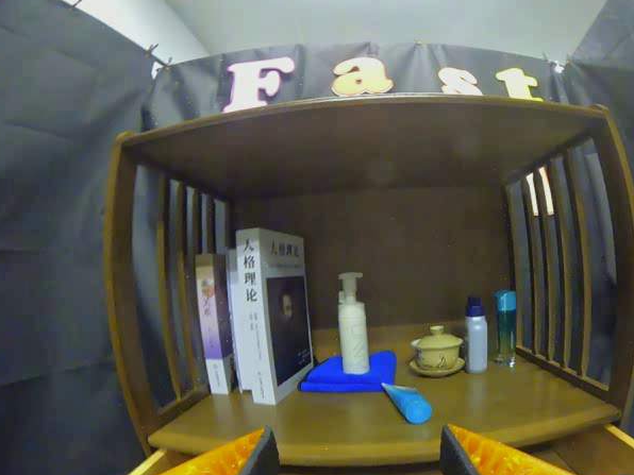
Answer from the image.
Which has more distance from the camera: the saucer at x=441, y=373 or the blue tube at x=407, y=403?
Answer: Farther: the saucer
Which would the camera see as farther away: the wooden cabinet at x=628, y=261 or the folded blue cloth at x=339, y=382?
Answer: The folded blue cloth is the farther one.
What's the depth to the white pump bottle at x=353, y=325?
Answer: That's 51.0 centimetres.
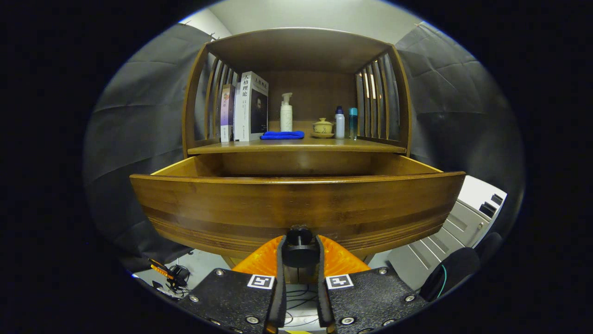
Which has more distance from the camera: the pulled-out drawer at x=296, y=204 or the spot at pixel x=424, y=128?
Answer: Farther: the spot at pixel x=424, y=128
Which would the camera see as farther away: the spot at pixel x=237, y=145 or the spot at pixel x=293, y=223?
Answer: The spot at pixel x=237, y=145 is the farther one.
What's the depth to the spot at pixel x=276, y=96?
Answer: That's 56.8 centimetres.
